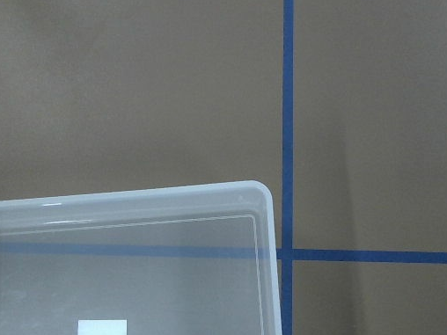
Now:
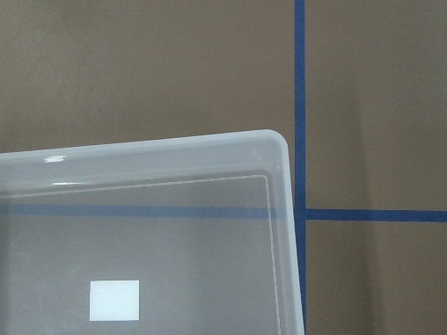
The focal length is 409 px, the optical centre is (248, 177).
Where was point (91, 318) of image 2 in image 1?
out of view
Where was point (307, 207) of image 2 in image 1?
[294, 247]
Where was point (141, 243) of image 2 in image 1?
[129, 282]
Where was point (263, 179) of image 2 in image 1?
[251, 219]
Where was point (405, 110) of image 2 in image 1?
[390, 151]
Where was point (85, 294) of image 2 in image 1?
[73, 333]
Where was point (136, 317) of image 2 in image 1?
out of view
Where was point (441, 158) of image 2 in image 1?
[425, 200]
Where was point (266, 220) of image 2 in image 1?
[253, 260]
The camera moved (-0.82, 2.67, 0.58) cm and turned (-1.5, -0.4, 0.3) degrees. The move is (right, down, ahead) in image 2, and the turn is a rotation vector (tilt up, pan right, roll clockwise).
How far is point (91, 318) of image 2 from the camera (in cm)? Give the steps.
Same point in image 1: out of view, so can't triangulate
Depth ≈ 36.6 cm
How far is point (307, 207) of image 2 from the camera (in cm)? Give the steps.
Same point in image 1: (294, 247)
Lens distortion: small
Corrected for the turn = (294, 247) rotated by (1.5, 0.4, -0.3) degrees = (297, 236)
Parallax in y = 236 - 207 = 29 px
Pixels from centre = 236 - 177 = 59 px
Depth = (focal length * move down - pixels from centre * move ahead) / parallax = (409 * 2.67 - 59 * 0.58) / 29 = (1092.03 - 34.22) / 29 = 1057.81 / 29 = 36.5 cm
